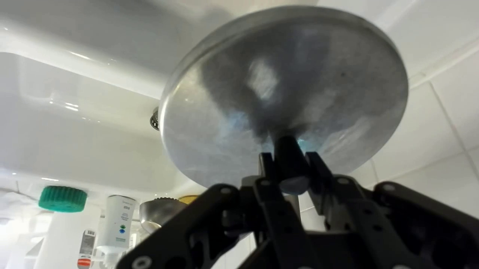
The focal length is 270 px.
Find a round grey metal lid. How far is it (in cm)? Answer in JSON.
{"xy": [356, 93], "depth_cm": 15.4}
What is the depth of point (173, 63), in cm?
44.7
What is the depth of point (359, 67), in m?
0.142
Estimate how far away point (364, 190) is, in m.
0.128
